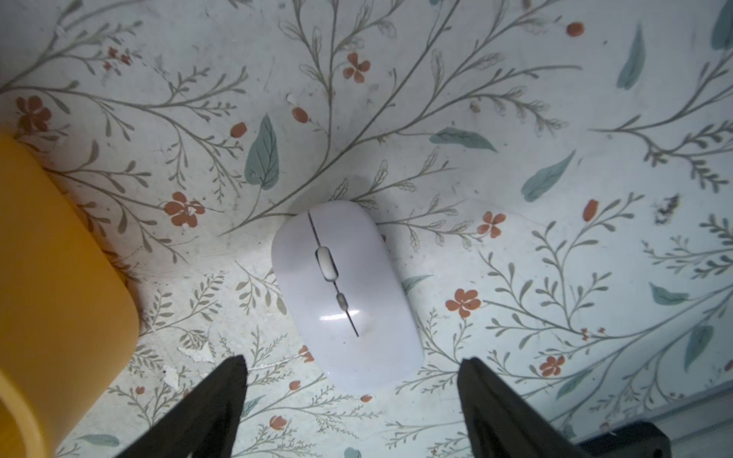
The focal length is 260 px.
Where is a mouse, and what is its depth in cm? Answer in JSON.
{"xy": [347, 304], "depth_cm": 12.8}
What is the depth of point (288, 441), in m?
0.180
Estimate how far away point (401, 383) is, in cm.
17.1
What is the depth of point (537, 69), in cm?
12.4
